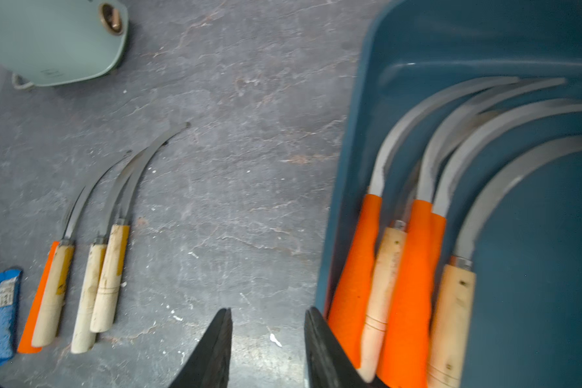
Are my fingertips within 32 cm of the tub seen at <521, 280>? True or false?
true
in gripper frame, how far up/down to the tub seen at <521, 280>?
down 5.4 cm
